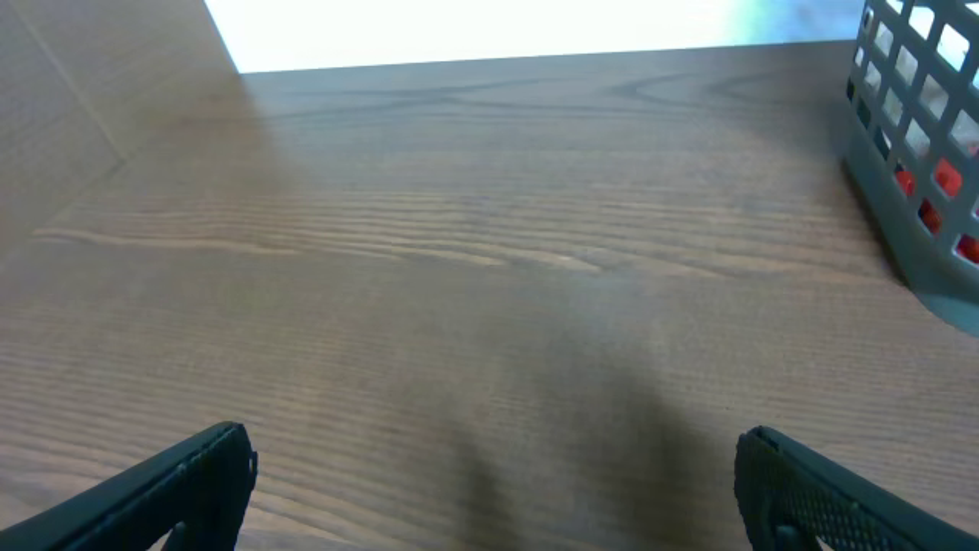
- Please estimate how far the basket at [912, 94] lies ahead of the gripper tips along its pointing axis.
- Roughly 19.7 cm
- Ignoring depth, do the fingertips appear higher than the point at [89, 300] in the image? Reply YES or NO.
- NO
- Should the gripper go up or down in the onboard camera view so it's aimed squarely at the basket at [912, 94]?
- Up
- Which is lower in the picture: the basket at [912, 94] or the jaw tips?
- The jaw tips
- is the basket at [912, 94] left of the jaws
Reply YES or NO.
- NO
